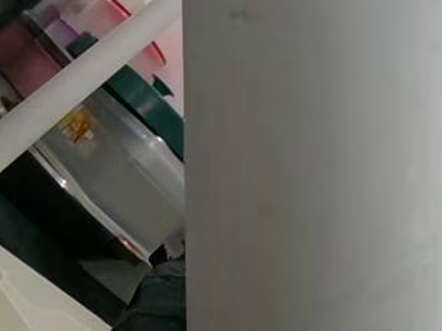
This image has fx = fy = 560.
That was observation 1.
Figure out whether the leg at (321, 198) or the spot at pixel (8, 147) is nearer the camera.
the leg at (321, 198)

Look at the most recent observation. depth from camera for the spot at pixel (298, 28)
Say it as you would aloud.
fifty-six millimetres

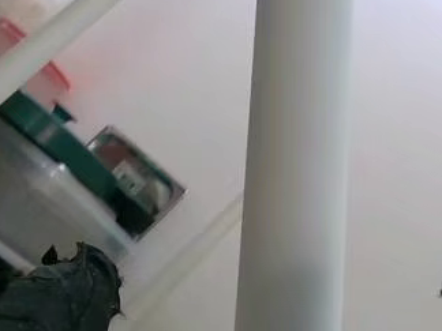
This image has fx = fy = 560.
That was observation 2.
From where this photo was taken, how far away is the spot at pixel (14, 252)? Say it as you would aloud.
eight hundred fifty-two millimetres

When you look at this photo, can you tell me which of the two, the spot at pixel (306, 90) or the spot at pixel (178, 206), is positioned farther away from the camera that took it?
the spot at pixel (178, 206)

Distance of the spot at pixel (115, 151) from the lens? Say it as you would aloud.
one thousand one hundred sixty-one millimetres

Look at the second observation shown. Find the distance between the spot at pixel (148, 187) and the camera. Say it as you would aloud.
one thousand seventy-eight millimetres

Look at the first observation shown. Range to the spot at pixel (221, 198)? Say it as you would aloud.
fifty-eight millimetres

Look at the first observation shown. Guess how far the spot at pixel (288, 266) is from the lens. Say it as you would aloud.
fifty-four millimetres

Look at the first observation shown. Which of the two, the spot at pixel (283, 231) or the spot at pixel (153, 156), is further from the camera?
the spot at pixel (153, 156)

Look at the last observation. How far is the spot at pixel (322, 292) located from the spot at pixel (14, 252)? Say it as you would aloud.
eight hundred twenty-four millimetres

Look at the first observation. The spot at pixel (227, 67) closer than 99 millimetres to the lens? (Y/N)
Y

